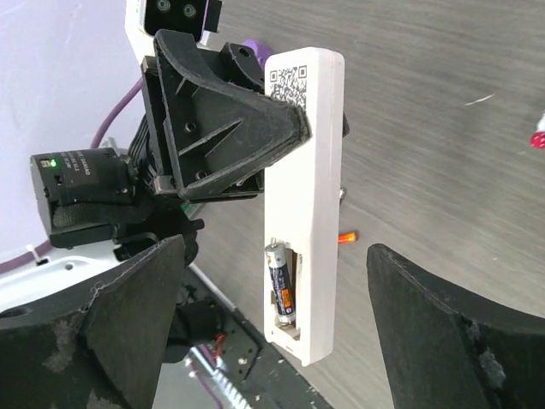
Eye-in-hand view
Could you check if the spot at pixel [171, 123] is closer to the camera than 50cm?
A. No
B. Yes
B. Yes
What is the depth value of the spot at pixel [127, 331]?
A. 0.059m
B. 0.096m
B. 0.096m
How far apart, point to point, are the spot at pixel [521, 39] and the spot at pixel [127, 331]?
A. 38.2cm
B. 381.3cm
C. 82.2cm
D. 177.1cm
A. 38.2cm
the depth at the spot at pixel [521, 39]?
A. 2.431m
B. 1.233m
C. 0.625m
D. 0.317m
D. 0.317m
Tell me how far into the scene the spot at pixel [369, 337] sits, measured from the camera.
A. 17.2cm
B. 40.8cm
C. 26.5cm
B. 40.8cm
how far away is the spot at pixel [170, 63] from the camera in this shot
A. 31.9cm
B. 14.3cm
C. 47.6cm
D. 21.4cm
D. 21.4cm
